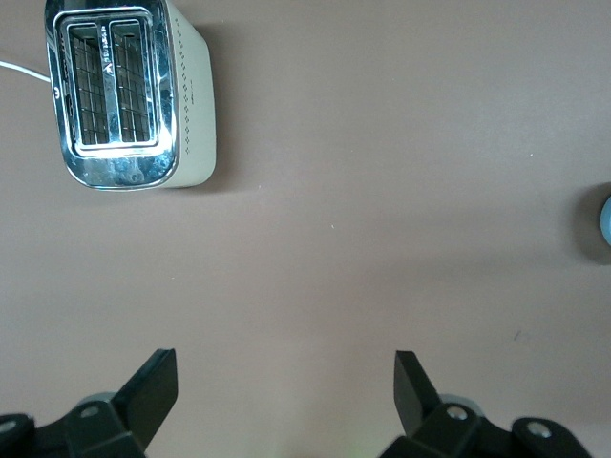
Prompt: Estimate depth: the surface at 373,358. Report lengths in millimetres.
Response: Approx. 657 millimeters

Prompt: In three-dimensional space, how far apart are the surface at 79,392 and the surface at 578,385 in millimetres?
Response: Approx. 912 millimeters

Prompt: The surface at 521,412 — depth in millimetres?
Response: Approx. 657 millimeters

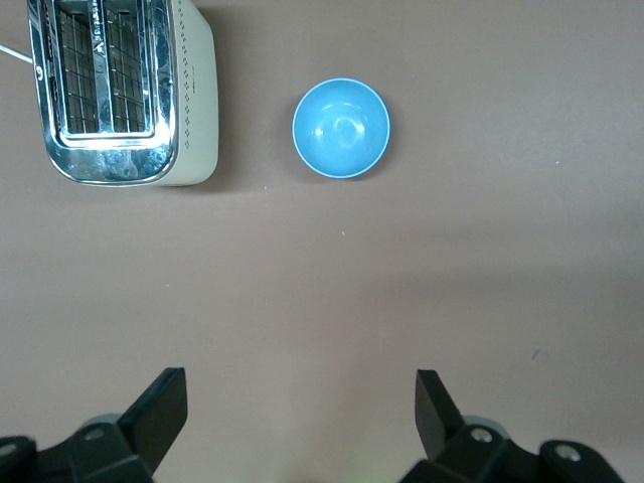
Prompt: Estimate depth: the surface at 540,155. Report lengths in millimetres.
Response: Approx. 585 millimeters

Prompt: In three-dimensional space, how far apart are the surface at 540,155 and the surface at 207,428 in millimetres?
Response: Approx. 699 millimeters

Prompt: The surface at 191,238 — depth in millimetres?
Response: Approx. 619 millimeters

